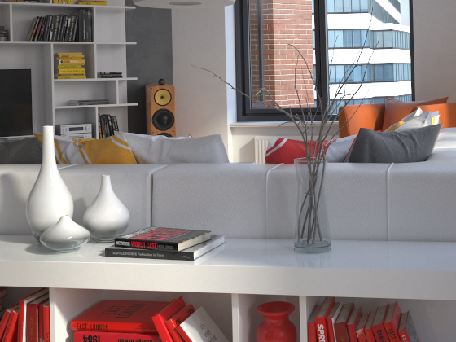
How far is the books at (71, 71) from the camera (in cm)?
689.3
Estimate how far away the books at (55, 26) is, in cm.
679.1
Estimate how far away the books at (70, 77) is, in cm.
688.3
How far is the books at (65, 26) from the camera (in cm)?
683.5
